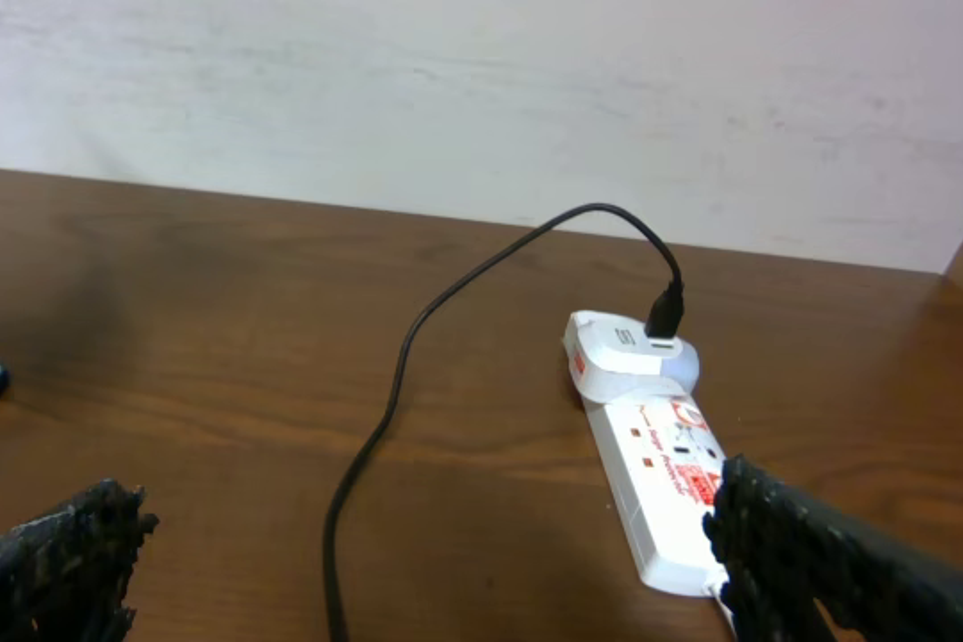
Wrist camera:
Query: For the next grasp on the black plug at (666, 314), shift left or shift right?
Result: right
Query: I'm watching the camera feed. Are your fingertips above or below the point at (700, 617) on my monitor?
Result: above
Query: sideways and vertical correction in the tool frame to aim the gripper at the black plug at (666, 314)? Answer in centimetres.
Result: right by 16.2 cm / down by 7.9 cm
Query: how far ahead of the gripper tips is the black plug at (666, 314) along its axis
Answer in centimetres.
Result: about 26.5 cm
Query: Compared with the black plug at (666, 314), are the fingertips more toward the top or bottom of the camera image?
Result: bottom
